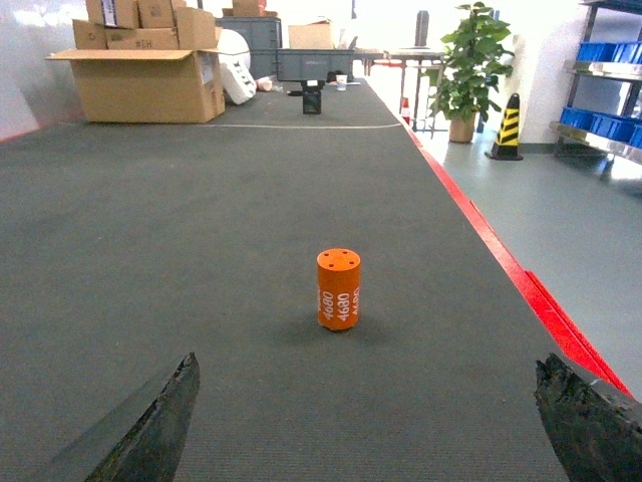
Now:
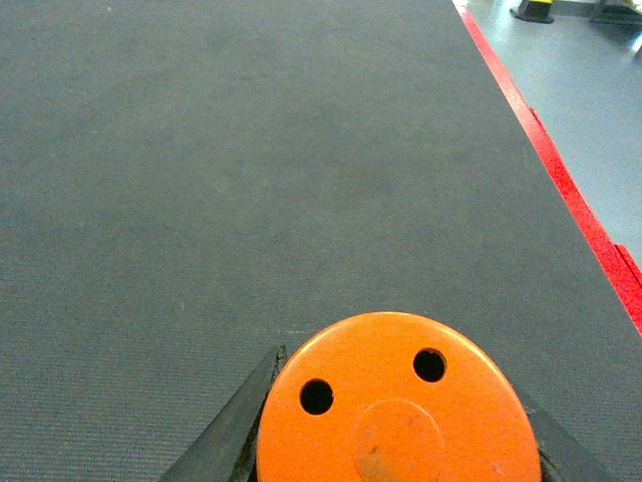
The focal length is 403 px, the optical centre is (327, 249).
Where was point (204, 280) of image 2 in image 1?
[243, 297]
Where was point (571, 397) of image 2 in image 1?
[481, 344]
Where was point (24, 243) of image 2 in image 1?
[131, 284]
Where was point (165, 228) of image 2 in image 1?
[217, 274]
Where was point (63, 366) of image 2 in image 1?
[161, 337]
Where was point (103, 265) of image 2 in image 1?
[181, 293]
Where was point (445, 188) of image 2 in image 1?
[404, 247]
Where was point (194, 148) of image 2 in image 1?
[233, 235]
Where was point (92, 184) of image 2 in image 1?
[170, 255]
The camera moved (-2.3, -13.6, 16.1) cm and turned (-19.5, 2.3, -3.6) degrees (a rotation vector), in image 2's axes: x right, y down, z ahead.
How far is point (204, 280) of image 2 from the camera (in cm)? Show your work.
Match in image 1: (243, 297)
Lens distortion: small
Without the rotation = (243, 297) rotated by (19.5, -2.3, 3.6) degrees = (225, 152)
Shift in y = 152 − 280 = -128 px
Pixels from centre = 152 − 249 = -97 px
Depth = (focal length × move down − pixels from centre × move ahead) ÷ shift = (403 × (-13.6) − (-97) × 16.1) ÷ (-128) = (-5480.8 − (-1561.7)) ÷ (-128) = -3919.1 ÷ (-128) = 30.6 cm
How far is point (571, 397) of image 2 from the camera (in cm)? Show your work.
Match in image 1: (481, 344)
Lens distortion: small
Without the rotation = (481, 344) rotated by (19.5, -2.3, 3.6) degrees = (457, 213)
Shift in y = 213 − 397 = -184 px
Pixels from centre = 213 − 249 = -36 px
Depth = (focal length × move down − pixels from centre × move ahead) ÷ shift = (403 × (-13.6) − (-36) × 16.1) ÷ (-184) = (-5480.8 − (-579.6)) ÷ (-184) = -4901.2 ÷ (-184) = 26.6 cm
